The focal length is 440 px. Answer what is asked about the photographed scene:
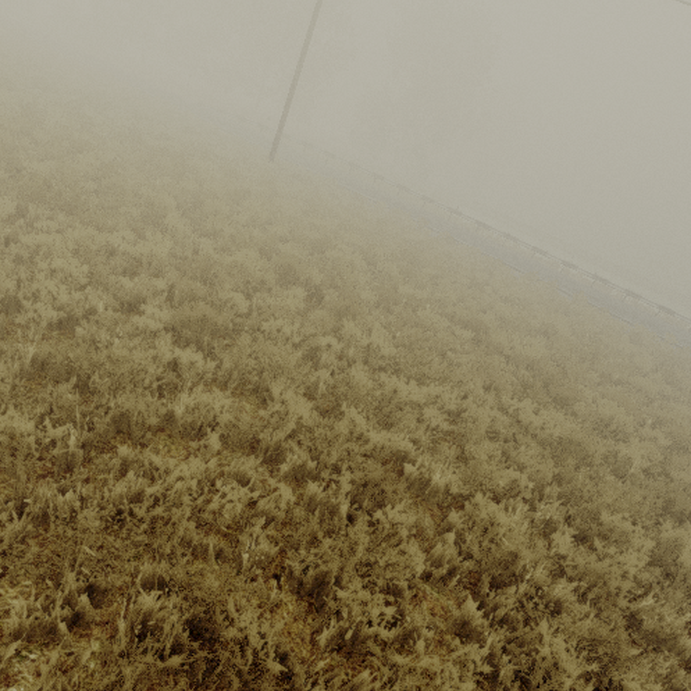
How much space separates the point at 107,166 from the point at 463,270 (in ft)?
38.1

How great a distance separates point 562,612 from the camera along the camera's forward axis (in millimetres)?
4318

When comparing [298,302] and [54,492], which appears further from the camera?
[298,302]

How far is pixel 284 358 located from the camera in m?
5.75

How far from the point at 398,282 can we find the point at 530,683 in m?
8.54

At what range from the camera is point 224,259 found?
25.4ft

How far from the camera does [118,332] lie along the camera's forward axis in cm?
538

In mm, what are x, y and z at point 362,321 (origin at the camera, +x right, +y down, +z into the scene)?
(283, -446, 8146)

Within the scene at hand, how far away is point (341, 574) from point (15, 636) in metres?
2.20

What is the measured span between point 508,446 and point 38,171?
32.2 ft

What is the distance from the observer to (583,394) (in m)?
9.45

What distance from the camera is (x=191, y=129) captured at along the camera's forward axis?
1888 centimetres

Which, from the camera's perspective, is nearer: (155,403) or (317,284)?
(155,403)

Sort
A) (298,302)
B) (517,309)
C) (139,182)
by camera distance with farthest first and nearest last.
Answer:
(517,309), (139,182), (298,302)

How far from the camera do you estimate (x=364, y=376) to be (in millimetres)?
6417

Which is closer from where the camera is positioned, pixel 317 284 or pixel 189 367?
pixel 189 367

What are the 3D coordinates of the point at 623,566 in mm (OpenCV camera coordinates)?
(2993, 2384, 5061)

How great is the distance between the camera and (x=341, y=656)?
341 centimetres

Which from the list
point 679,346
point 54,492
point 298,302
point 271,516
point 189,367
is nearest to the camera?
point 54,492

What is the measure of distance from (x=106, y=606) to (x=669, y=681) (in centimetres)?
513
